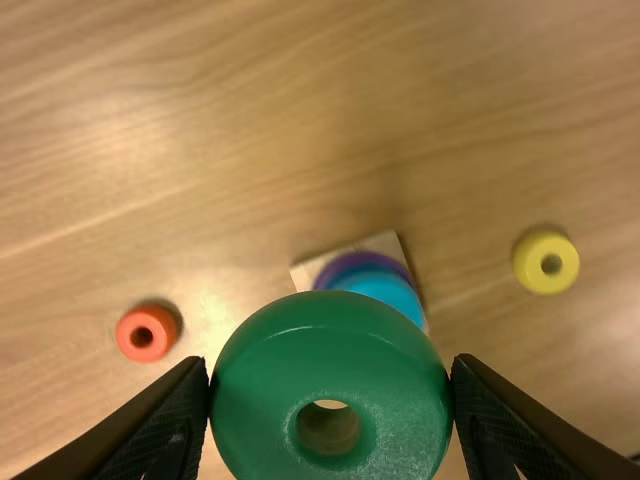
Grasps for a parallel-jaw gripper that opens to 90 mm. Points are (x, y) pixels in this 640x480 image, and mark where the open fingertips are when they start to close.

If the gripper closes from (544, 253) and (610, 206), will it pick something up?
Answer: No

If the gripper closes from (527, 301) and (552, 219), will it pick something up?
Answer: Yes

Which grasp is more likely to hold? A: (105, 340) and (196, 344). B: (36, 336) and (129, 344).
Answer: A

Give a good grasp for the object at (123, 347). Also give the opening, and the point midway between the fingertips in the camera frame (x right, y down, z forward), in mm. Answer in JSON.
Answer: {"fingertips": [[122, 300], [179, 360]], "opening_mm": 64, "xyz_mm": [-134, 72, 303]}

